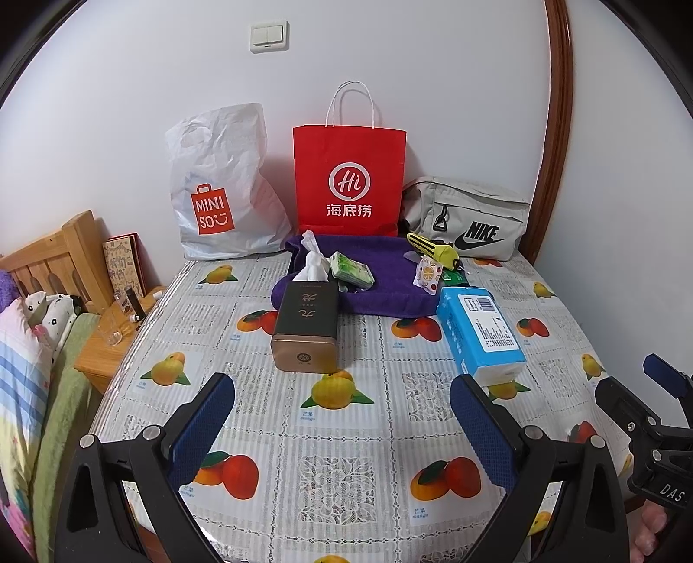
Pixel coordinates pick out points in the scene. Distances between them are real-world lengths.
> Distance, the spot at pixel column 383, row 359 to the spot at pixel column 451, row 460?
17.0 centimetres.
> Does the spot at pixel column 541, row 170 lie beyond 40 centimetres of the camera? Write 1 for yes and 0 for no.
1
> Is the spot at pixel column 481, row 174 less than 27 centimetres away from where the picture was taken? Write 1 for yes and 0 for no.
0
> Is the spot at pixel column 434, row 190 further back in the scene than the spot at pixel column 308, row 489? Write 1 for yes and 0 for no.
1
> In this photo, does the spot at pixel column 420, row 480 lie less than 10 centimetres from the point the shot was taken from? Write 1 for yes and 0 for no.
0
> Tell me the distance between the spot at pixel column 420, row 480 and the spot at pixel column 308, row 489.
12.0 centimetres.
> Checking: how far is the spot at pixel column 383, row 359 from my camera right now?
36.5 centimetres.
